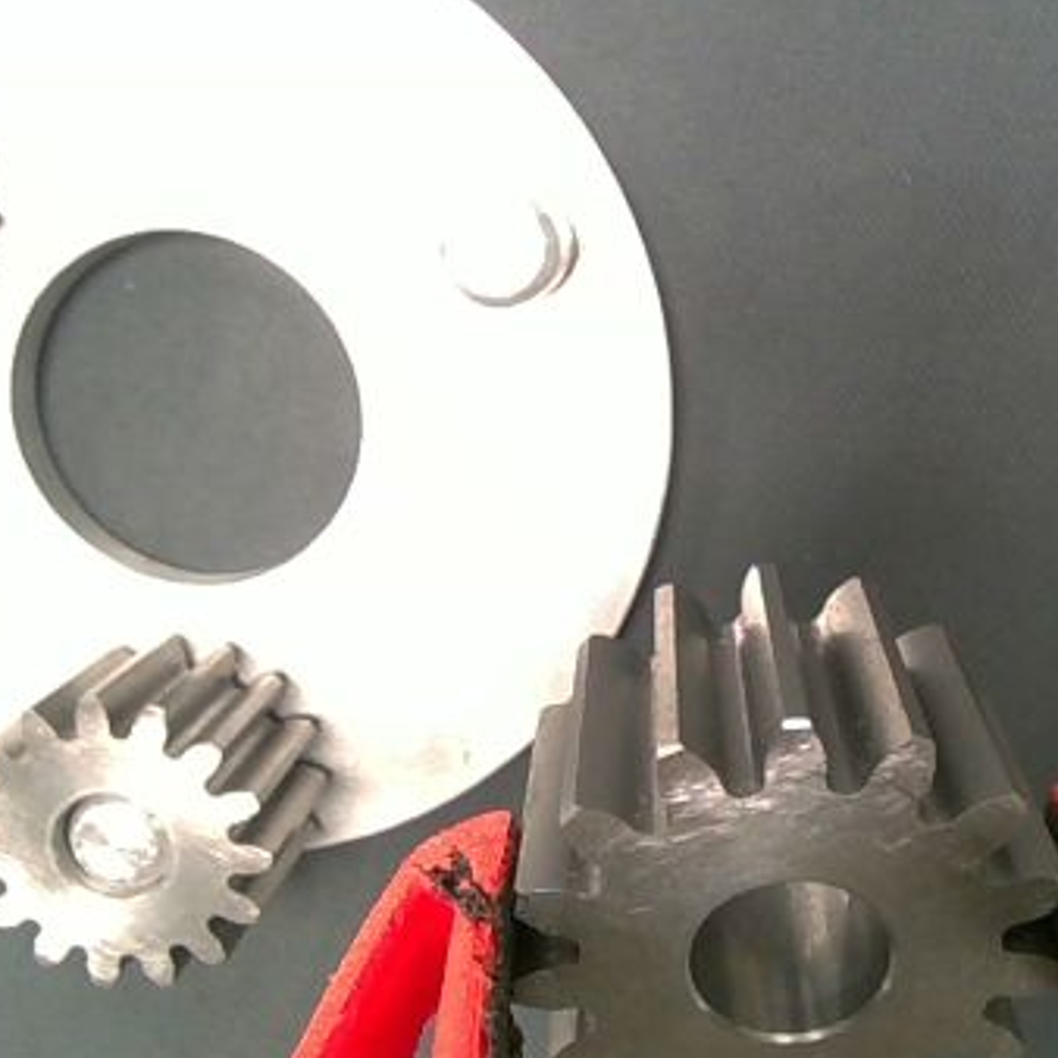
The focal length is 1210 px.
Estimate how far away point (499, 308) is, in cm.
16.9
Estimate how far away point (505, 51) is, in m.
0.161
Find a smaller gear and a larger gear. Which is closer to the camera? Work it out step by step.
Smaller gear: at (142, 806), depth ≈ 15.8 cm
Larger gear: at (790, 852), depth ≈ 8.3 cm
Compare the depths: 8.3 < 15.8
Closer to the camera: larger gear
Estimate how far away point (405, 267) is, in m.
0.168
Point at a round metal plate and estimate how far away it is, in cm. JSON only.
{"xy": [205, 61], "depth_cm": 16.1}
